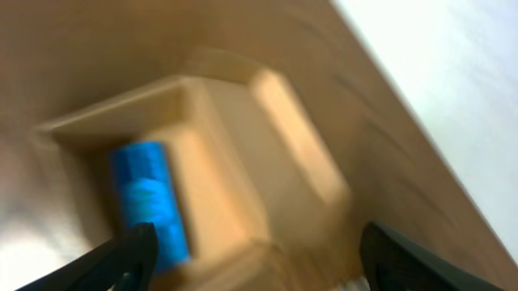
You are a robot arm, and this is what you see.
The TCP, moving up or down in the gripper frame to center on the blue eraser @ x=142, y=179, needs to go 88 millimetres down.
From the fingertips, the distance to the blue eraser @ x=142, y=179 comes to 239 millimetres.
